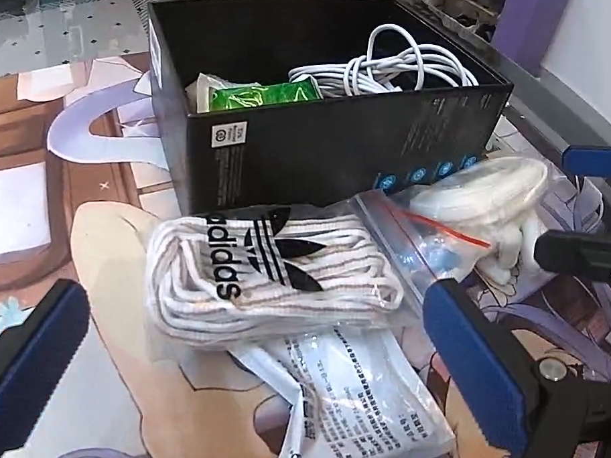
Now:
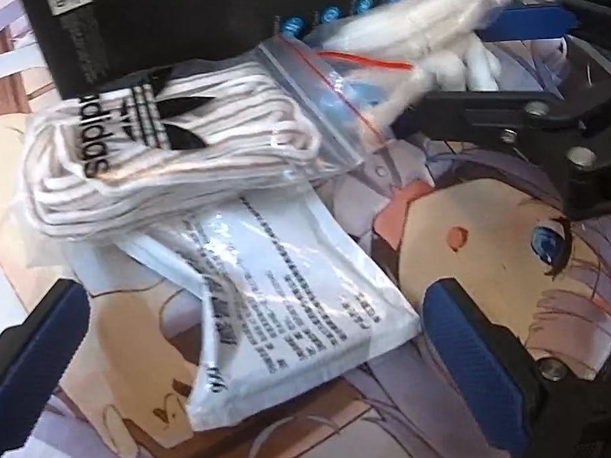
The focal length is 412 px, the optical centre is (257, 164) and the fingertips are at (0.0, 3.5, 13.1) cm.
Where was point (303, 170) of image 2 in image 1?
[388, 317]
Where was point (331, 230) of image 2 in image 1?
[400, 362]
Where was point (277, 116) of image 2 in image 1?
[374, 271]
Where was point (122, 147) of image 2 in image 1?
[249, 276]
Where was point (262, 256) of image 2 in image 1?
[344, 375]
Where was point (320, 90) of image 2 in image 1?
[404, 248]
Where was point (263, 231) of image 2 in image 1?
[348, 356]
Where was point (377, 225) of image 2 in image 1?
[434, 361]
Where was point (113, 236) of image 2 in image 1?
[228, 345]
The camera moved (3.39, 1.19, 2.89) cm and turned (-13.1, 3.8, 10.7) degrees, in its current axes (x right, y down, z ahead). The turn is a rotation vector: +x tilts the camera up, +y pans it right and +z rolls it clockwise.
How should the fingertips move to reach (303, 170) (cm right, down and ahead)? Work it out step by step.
Match in image 1: (388, 317)
Lens distortion: too large to triangulate
Depth ~ 12.2 cm
Right of the camera = (x - centre x) * depth / focal length = (303 - 257) * 12.2 / 412 = 1.4 cm
Down from the camera = (y - centre y) * depth / focal length = (170 - 164) * 12.2 / 412 = 0.2 cm
From the fingertips = (right, down, depth) - fingertips = (1.4, 0.2, 12.2) - (0.0, 3.5, 13.1) = (1.4, -3.3, -0.9) cm
Between the fingers? no
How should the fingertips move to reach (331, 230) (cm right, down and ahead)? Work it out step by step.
Match in image 1: (400, 362)
Lens distortion: too large to triangulate
Depth ~ 12.4 cm
Right of the camera = (x - centre x) * depth / focal length = (331 - 257) * 12.4 / 412 = 2.2 cm
Down from the camera = (y - centre y) * depth / focal length = (230 - 164) * 12.4 / 412 = 2.0 cm
From the fingertips = (right, down, depth) - fingertips = (2.2, 2.0, 12.4) - (0.0, 3.5, 13.1) = (2.2, -1.5, -0.7) cm
Between the fingers? maybe
